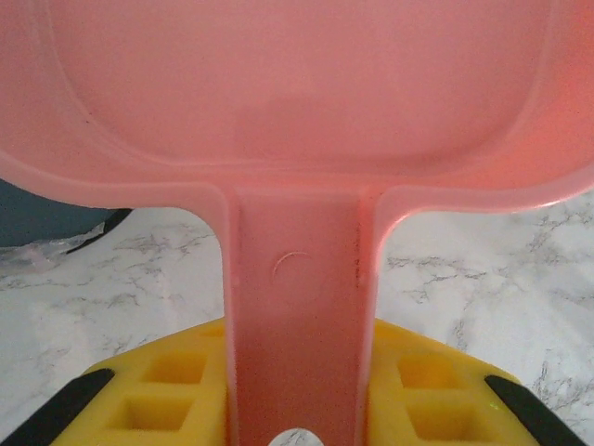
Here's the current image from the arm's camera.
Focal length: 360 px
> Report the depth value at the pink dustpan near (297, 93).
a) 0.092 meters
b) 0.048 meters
a) 0.092 meters
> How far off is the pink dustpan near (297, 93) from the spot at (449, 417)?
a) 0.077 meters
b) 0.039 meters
a) 0.077 meters
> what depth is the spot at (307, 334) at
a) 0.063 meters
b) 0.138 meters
a) 0.063 meters
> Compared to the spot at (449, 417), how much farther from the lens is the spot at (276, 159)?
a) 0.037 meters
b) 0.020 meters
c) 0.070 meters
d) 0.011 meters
a) 0.037 meters
